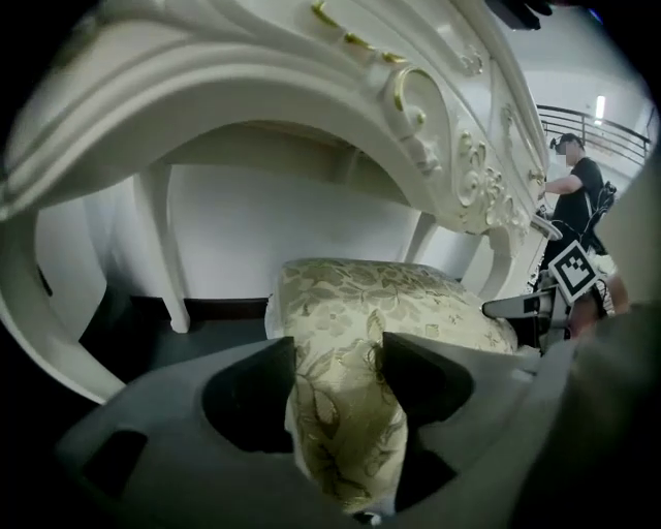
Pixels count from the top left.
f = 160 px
1. The spot at 388,251 and the spot at 422,230: distance?
(a) 35.7 cm (b) 17.5 cm
b
2. The spot at 388,251 is it farther from camera than the spot at 317,253?
(a) Yes (b) No
a
3. Distance to the spot at 422,230 exceeds distance to the spot at 387,186 by how much?
(a) 1.1 cm (b) 2.2 cm (c) 8.5 cm (d) 4.4 cm
c
4. The spot at 243,315: less than 31 cm from camera?
(a) No (b) Yes
a
5. What is the depth value of the spot at 227,303?
(a) 50.5 cm (b) 34.3 cm
a
6. Find the distance between the spot at 215,288 and the camera.
(a) 10.3 cm (b) 46.8 cm (c) 99.8 cm (d) 21.9 cm
b
